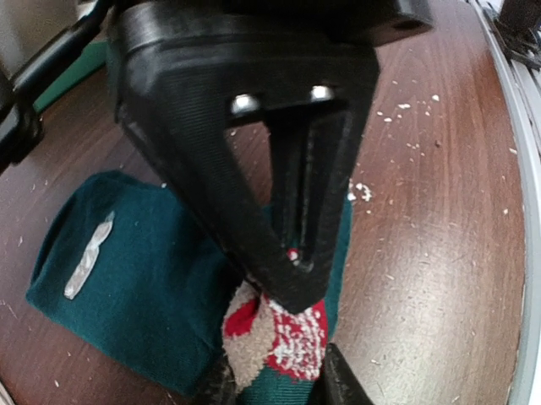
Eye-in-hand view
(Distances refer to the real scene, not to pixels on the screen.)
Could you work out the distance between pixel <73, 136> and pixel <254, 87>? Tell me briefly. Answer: The distance separating pixel <73, 136> and pixel <254, 87> is roughly 219 mm.
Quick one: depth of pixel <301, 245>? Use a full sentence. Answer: The distance from the camera to pixel <301, 245> comes out to 80 mm.
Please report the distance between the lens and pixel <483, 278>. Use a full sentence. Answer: From the viewpoint of this photo, pixel <483, 278> is 107 mm away.
